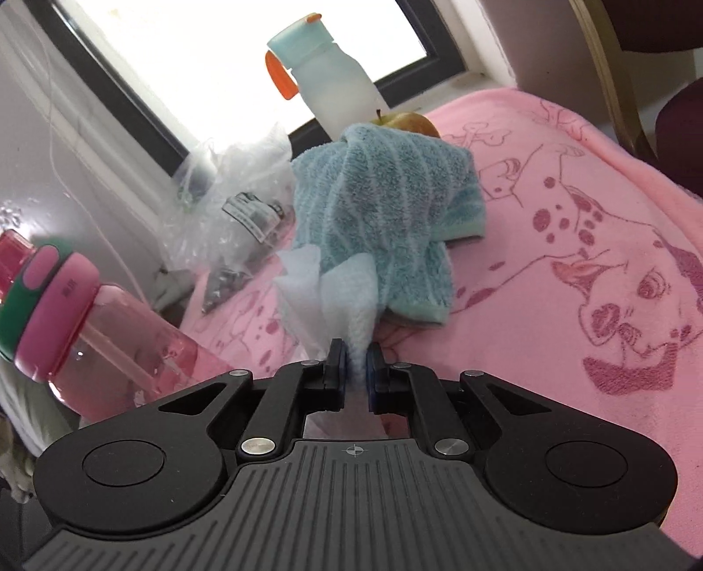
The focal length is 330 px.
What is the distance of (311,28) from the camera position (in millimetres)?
214

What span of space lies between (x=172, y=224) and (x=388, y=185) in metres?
0.336

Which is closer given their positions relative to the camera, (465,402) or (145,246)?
(465,402)

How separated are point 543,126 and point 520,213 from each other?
0.113 meters

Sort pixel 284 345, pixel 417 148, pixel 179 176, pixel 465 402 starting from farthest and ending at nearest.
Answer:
pixel 179 176 → pixel 284 345 → pixel 417 148 → pixel 465 402

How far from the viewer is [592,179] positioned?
160mm

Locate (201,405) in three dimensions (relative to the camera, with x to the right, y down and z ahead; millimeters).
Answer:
(-40, 32, 73)

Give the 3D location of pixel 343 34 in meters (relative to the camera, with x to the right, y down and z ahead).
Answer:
(-0.023, -0.348, 0.369)

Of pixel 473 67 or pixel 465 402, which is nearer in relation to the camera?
pixel 465 402

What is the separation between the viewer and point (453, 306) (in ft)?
0.547

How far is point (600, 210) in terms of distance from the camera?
0.144m

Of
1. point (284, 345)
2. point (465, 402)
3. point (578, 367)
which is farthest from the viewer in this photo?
point (284, 345)

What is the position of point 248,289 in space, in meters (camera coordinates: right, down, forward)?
(-0.109, 0.008, 0.309)

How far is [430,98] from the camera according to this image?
1.292ft

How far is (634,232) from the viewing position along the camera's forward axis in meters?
0.123

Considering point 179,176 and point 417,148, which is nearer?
point 417,148

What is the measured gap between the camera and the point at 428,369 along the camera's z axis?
0.095 m

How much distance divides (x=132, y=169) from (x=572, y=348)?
0.591 m

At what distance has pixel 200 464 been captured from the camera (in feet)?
0.158

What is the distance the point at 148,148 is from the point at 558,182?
23.10 inches

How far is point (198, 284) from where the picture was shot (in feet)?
1.361

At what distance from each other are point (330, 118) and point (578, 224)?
0.743 feet

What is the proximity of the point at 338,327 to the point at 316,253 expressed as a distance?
0.130 ft
